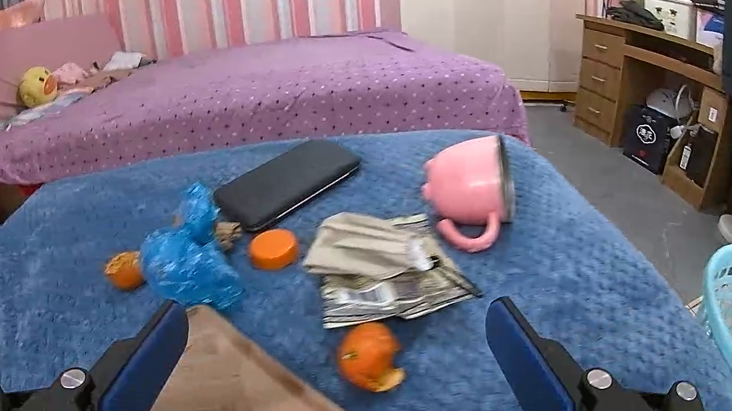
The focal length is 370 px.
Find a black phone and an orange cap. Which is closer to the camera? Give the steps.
Black phone: at (288, 183), depth ≈ 36.8 cm
Orange cap: at (273, 249), depth ≈ 28.9 cm
Comparison: 28.9 < 36.8
Closer to the camera: orange cap
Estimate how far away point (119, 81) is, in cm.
178.7
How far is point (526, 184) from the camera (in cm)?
34.4
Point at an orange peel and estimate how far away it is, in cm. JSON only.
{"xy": [370, 363], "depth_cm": 18.1}
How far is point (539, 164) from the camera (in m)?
0.383
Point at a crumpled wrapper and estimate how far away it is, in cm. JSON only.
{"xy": [382, 268], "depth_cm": 23.4}
